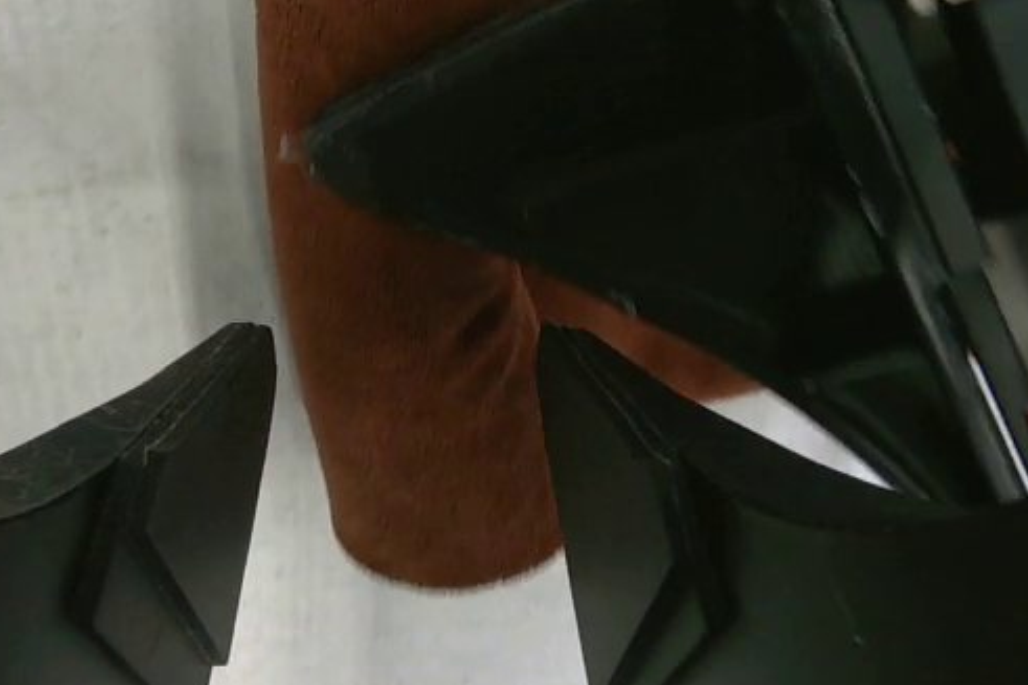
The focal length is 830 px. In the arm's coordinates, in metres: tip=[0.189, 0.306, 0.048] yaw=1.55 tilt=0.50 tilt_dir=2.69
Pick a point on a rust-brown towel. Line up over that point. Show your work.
Rust-brown towel: pixel (400, 420)
Spot straight below the gripper: (388, 328)
Error right in the image: about 0.002 m
Error up in the image: about -0.020 m
Image right, in the arm's axes = (cos(yaw), sin(yaw)) = (cos(1.55), sin(1.55)) = (0.021, 1.000)
Image up, in the arm's axes = (-sin(yaw), cos(yaw)) = (-1.000, 0.021)
Move = error right * image right + error up * image up = 0.002 * (0.021, 1.000) + (-0.020) * (-1.000, 0.021) = (0.020, 0.002) m
New position = tip + move = (0.189, 0.306) + (0.020, 0.002) = (0.209, 0.308) m
Distance to move = sqrt(0.020^2 + 0.002^2) = 0.02010 m
Lined up already (within 0.02 m)? 0.02010 >= 0.02, so no
